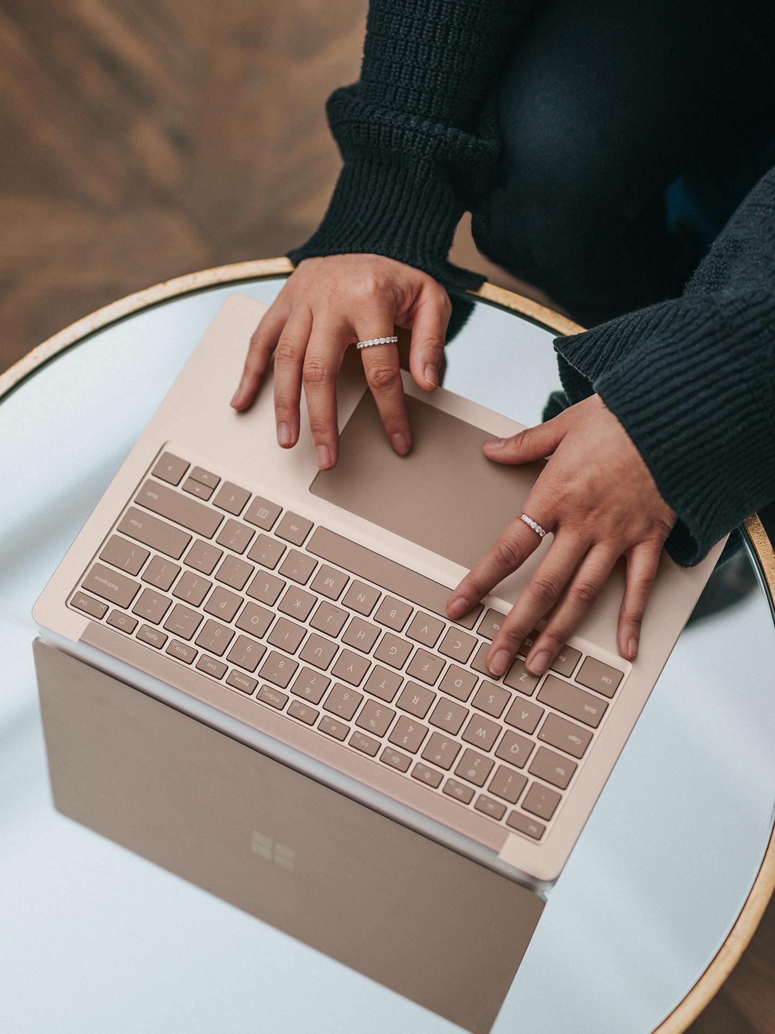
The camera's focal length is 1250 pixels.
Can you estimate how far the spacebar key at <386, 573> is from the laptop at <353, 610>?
2.6 cm.
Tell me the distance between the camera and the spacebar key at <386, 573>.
65.4 cm.
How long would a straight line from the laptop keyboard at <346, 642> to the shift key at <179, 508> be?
11.5 cm.
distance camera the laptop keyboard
64.6 cm.
